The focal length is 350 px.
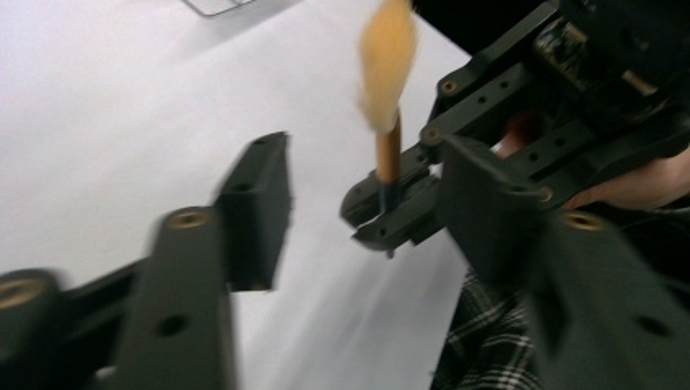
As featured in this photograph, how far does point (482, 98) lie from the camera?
15.0 centimetres

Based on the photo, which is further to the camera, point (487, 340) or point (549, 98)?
point (487, 340)

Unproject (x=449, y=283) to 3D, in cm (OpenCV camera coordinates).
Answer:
(8.0, 6.7, 26.8)

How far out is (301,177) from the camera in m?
0.258

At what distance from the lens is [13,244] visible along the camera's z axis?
166mm

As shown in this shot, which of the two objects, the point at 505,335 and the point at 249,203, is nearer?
the point at 249,203

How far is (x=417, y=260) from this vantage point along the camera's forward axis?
26.6cm

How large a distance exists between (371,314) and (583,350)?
0.183 meters

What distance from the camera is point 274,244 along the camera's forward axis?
96mm

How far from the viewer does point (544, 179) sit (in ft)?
0.423

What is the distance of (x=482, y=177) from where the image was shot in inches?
3.38

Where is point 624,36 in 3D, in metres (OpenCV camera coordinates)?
(0.094, -0.054, 0.119)

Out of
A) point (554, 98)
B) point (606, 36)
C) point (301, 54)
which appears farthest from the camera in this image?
point (301, 54)

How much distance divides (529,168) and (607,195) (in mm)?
47

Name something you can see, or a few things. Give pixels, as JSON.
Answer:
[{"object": "brush", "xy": [386, 98]}]

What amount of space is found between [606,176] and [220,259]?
132 millimetres

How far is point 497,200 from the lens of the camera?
8.0cm

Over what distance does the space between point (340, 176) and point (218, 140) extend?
3.63 inches
